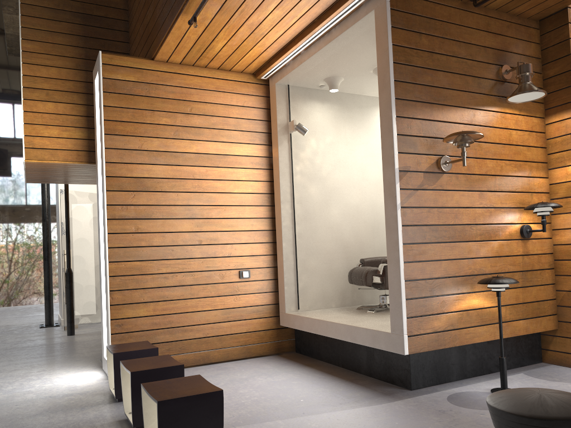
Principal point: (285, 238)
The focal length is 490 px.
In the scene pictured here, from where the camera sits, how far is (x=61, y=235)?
26.4ft

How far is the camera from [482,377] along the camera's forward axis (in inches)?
161

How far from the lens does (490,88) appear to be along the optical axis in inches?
161

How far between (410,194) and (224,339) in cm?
251

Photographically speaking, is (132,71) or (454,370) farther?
(132,71)

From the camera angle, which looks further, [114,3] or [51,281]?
[51,281]

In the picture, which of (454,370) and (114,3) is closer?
(454,370)

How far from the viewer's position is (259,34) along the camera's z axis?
442cm

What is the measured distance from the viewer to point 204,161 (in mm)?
5079

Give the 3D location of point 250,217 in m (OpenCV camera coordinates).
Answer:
(-0.37, -0.23, 5.28)

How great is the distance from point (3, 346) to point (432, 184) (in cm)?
608

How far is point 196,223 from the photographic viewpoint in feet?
16.4

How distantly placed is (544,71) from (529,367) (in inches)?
103

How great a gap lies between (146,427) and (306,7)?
10.8ft

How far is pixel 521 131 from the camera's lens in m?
4.24

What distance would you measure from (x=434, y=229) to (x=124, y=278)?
112 inches

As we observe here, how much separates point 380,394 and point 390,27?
8.98 ft

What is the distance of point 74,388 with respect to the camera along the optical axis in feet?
14.2

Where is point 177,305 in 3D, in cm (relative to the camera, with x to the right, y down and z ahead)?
(-107, 66, 488)

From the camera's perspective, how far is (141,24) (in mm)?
5296

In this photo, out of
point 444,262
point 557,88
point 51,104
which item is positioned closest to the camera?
point 444,262

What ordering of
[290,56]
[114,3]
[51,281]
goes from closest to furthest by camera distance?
[290,56], [114,3], [51,281]

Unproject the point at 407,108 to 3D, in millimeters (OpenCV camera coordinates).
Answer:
(910, -969, 3673)
